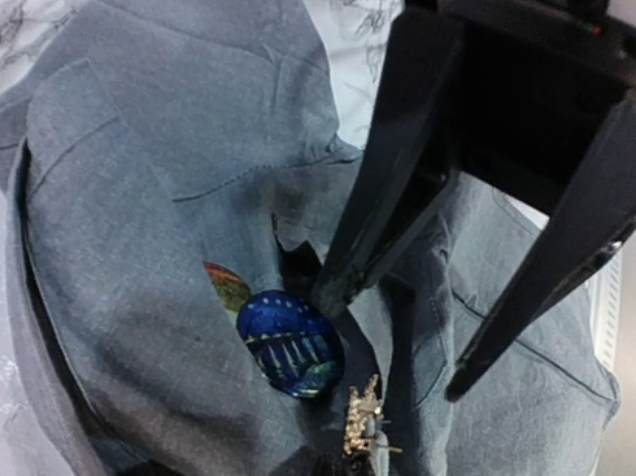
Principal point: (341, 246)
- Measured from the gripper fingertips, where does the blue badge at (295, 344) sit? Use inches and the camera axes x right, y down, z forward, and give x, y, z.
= (-0.6, -0.8, 2.1)
